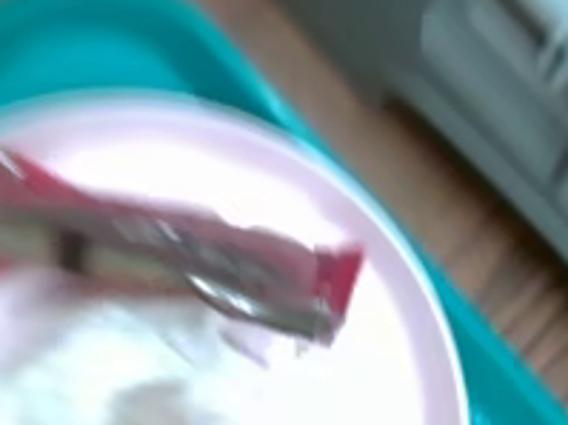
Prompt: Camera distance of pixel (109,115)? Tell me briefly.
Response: Somewhere near 26.3 centimeters.

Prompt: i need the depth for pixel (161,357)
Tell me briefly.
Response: About 26.6 centimeters from the camera.

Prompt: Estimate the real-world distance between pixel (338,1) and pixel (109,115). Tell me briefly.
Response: About 7.1 centimeters, straight-line.

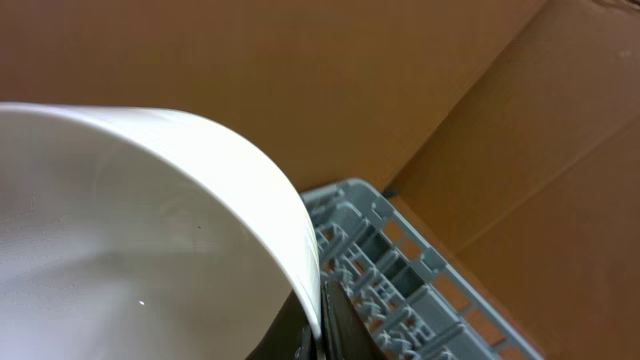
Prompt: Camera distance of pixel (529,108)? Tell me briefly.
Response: Somewhere near 49.8 centimeters.

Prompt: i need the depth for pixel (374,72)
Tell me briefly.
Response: About 32.6 centimeters from the camera.

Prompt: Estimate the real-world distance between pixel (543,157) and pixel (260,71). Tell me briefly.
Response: About 47.7 centimeters, straight-line.

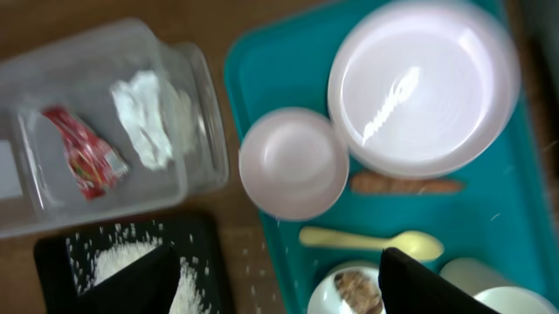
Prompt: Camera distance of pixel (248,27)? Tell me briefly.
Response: Somewhere near 35.4 centimeters.

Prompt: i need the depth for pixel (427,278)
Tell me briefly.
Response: About 7.0 centimeters from the camera.

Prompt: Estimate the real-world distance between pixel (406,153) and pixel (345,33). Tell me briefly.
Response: About 15.6 centimeters, straight-line.

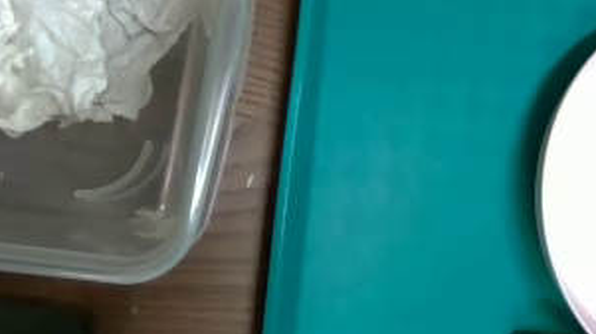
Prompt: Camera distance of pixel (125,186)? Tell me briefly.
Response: Somewhere near 27.2 centimeters.

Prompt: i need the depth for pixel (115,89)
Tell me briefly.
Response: About 25.0 centimeters from the camera.

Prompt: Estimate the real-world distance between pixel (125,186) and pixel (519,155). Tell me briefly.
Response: About 18.2 centimeters, straight-line.

